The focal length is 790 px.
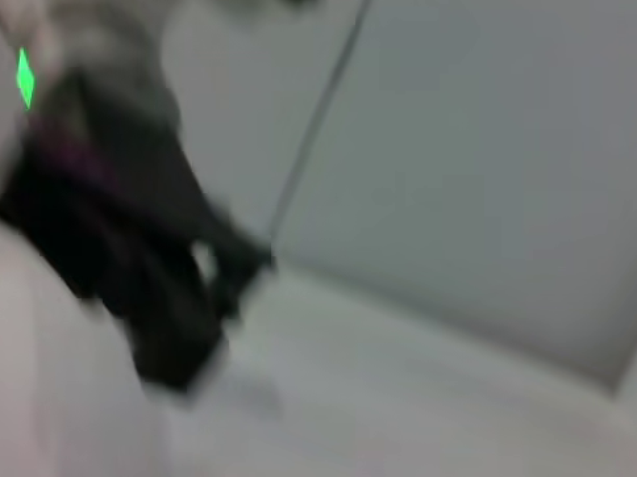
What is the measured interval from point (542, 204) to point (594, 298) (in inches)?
4.74

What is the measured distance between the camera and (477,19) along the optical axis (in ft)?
2.179

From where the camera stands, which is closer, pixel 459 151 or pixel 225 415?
pixel 225 415

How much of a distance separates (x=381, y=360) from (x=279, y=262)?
129 mm

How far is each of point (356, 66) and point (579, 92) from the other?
0.669 ft

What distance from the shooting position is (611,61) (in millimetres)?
689

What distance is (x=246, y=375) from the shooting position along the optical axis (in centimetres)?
57.0

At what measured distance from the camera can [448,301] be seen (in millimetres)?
767

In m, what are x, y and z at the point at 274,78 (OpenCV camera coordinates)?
(-0.037, -0.135, 0.669)

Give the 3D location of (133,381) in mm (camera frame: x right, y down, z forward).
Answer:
(-113, 88, 504)

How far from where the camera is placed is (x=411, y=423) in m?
0.608

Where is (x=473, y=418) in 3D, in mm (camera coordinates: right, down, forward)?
(129, 150, 665)

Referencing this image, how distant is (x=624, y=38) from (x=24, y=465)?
0.571 m

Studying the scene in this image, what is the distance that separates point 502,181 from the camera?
724 mm

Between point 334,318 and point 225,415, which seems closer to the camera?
point 225,415

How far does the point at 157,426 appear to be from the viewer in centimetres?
47.1

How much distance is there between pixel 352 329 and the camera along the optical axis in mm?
733

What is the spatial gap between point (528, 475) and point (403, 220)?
24.5 cm

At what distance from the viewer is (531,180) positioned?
0.727 metres

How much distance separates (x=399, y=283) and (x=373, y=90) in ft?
0.618

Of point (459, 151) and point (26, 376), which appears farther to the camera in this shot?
point (459, 151)
